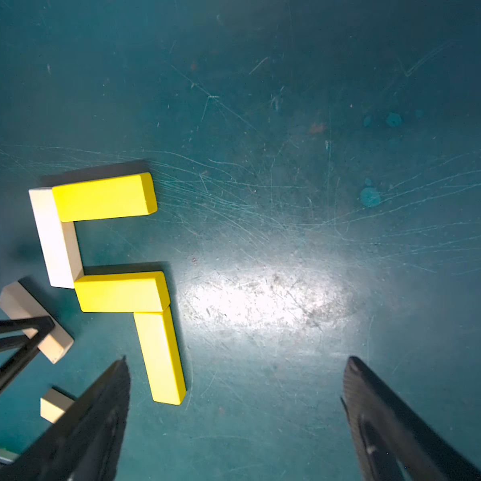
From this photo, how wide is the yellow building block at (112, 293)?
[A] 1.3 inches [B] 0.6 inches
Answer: [A]
